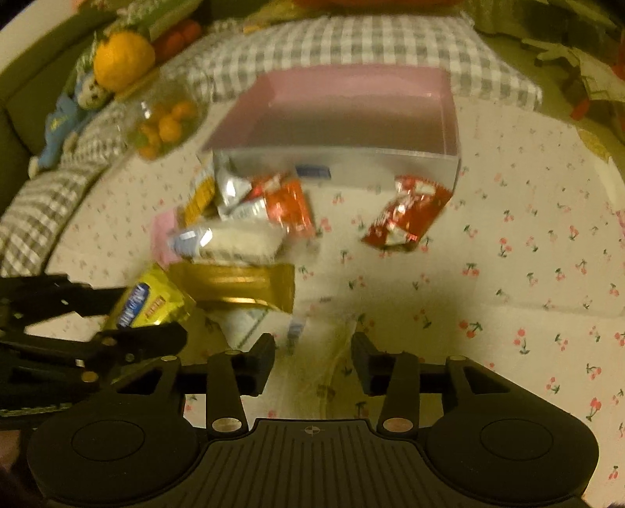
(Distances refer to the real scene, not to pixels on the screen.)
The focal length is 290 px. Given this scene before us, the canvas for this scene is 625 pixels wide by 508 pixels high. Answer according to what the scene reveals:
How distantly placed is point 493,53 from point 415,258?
37.1 cm

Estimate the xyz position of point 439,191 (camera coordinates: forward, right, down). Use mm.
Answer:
(199, 94, -58)

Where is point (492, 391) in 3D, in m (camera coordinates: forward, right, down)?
(0.067, 0.052, 0.035)

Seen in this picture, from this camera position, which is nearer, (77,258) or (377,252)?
(377,252)

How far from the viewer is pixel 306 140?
31.1cm

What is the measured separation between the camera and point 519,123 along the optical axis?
0.870ft

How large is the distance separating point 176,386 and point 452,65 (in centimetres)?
44.4

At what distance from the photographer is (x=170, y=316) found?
0.143m

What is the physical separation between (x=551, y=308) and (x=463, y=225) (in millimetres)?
100

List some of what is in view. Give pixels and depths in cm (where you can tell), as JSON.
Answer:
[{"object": "cherry-print tablecloth", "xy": [508, 273], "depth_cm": 18.7}, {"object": "gold packet", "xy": [238, 285], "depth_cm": 20.8}, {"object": "clear wrapper", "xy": [312, 351]}]

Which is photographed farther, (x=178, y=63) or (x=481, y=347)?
(x=178, y=63)

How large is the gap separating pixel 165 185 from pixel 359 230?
0.273m

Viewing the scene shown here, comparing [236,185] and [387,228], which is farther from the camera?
[236,185]

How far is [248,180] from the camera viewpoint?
238 mm

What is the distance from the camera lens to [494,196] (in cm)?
22.2

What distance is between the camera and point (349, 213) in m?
0.245

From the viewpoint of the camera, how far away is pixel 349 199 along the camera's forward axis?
0.251 metres

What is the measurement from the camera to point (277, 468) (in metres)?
0.044
